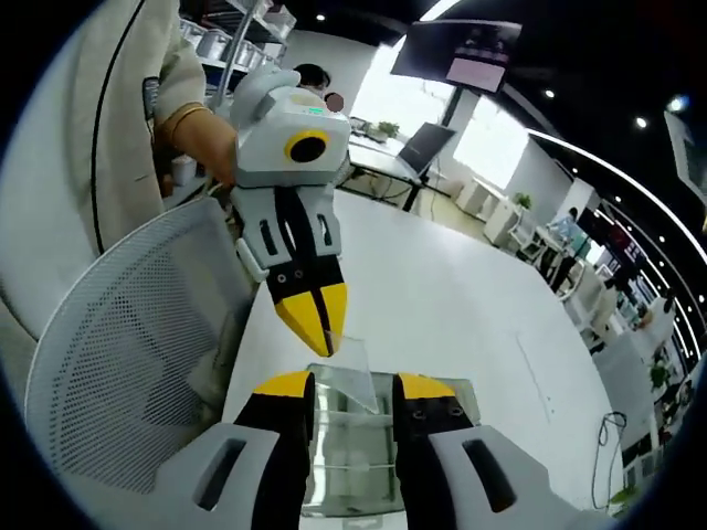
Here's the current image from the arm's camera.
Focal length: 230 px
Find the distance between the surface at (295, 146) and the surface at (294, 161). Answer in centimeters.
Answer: 1.4 centimeters
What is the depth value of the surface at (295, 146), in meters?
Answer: 0.119 meters
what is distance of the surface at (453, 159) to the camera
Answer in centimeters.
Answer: 430.6 centimeters
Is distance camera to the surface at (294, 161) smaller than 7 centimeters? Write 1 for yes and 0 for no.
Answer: 0
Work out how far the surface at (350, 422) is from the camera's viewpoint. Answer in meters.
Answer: 0.220 meters
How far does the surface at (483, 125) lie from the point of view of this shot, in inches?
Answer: 149.6 inches
